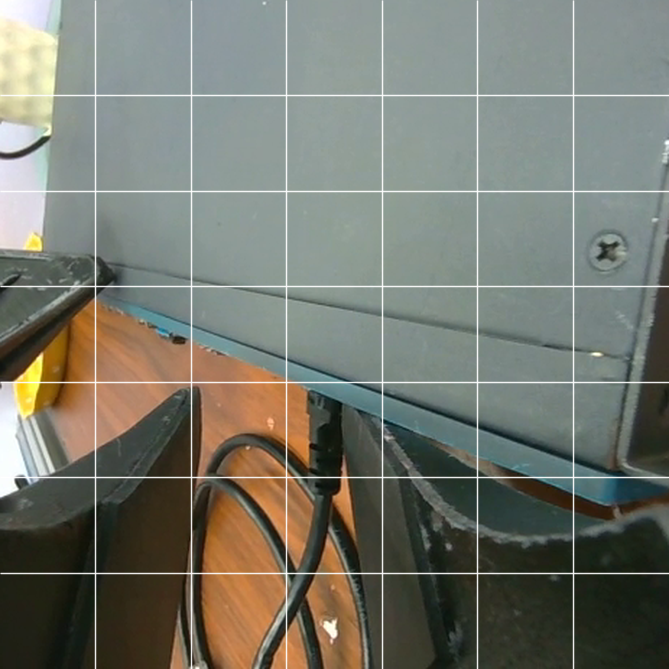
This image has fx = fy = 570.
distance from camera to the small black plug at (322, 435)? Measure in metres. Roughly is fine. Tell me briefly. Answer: Estimated at 0.15 m.
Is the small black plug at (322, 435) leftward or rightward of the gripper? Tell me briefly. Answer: My answer: right.
